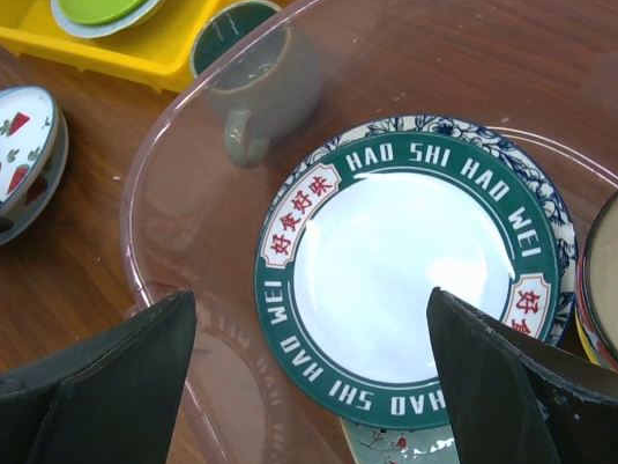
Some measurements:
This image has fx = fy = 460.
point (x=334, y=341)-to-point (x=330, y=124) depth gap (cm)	11.0
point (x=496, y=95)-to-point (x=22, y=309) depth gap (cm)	8.4
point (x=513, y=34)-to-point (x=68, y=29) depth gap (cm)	12.5
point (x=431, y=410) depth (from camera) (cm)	27.1
